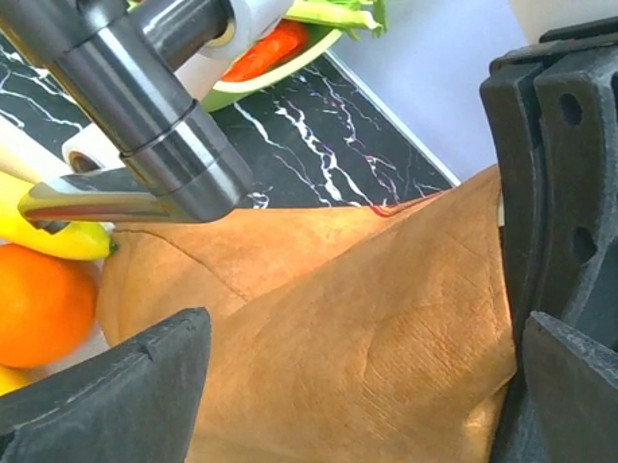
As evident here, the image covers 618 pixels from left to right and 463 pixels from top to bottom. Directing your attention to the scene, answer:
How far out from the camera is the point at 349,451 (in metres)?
0.188

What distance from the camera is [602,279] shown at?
0.473 ft

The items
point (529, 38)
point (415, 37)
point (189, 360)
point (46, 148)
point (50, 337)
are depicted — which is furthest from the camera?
point (415, 37)

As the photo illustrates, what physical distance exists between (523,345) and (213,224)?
235 millimetres

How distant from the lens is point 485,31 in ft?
1.996

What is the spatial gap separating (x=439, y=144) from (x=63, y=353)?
51.4 cm

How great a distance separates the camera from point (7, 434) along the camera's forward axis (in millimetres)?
74

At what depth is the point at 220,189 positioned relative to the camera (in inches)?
6.79

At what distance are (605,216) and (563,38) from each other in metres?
0.057

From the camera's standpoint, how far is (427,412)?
0.166 m

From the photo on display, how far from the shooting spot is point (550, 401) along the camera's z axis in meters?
0.120

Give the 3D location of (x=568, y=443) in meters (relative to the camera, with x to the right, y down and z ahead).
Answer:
(0.051, 0.042, 0.108)

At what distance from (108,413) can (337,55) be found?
645 millimetres

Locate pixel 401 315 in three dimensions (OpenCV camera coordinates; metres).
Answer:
(0.029, 0.026, 0.179)

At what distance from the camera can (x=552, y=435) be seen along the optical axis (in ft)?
0.389

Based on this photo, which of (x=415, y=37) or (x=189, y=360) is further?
(x=415, y=37)

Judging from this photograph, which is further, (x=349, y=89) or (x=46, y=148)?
(x=349, y=89)

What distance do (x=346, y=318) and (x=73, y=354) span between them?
0.857ft

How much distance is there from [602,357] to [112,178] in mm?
192

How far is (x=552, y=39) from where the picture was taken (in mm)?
159

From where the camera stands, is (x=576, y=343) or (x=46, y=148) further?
(x=46, y=148)

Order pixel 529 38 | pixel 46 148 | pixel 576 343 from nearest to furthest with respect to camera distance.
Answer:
pixel 576 343, pixel 529 38, pixel 46 148

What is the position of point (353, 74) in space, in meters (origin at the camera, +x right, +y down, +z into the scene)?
(0.054, -0.184, 0.690)
